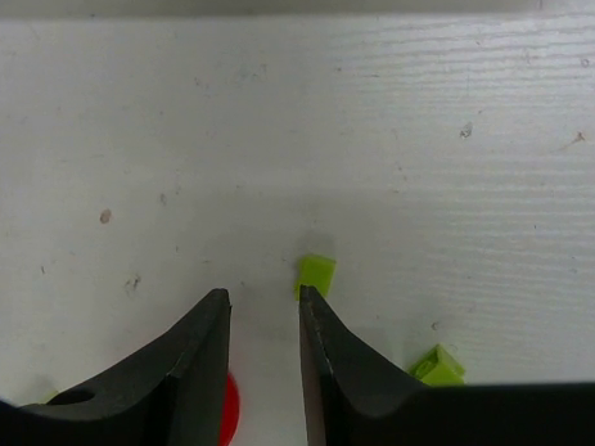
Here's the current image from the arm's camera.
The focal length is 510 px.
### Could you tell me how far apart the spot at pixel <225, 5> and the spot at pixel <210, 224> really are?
About 74 mm.

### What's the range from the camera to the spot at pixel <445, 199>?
About 164 mm.

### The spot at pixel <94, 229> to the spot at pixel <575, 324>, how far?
About 169 mm.

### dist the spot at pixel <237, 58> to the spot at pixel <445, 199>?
About 83 mm.

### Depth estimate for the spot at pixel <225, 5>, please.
About 168 mm.

